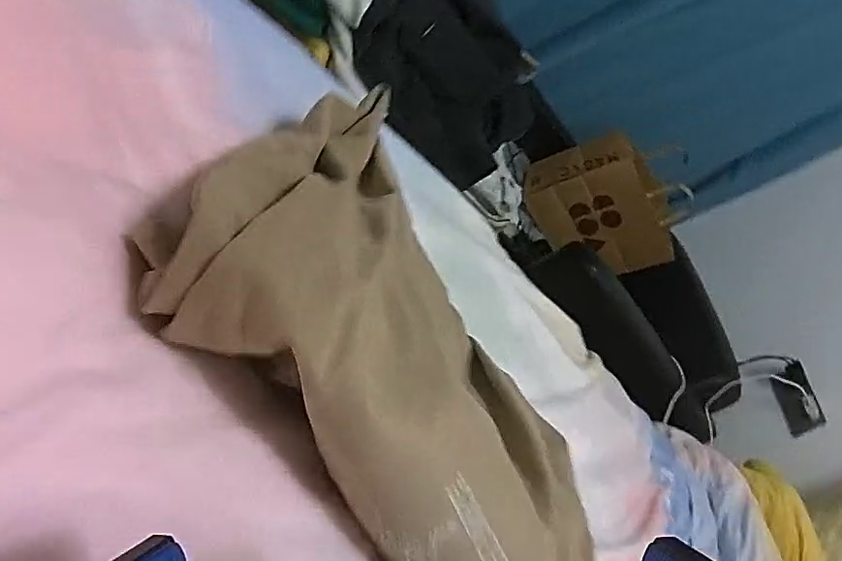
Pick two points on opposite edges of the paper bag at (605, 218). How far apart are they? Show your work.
True size ~ 32.4 cm
Edge pixels: (577, 146), (627, 271)
Size in pixels = sqrt((627 - 577)**2 + (271 - 146)**2) = 135 px
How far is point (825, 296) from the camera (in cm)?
162.2
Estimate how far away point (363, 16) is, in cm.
94.8
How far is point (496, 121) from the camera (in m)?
1.200
